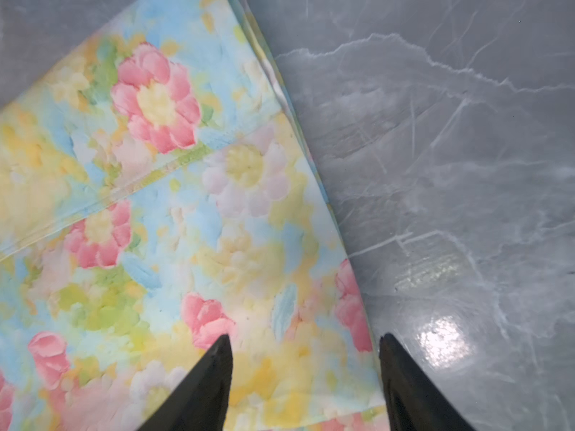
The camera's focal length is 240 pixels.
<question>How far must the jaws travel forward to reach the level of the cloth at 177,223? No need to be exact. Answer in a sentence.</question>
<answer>Only counting the approach direction, the cloth at 177,223 is forward of the fingertip plane by 6cm.</answer>
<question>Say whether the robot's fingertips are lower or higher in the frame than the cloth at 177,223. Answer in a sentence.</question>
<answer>The robot's fingertips are lower in the frame.</answer>
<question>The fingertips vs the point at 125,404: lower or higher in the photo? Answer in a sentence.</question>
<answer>In the photo, the fingertips appear higher than the point at 125,404.</answer>
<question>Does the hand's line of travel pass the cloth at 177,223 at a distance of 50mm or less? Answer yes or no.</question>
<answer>No.</answer>
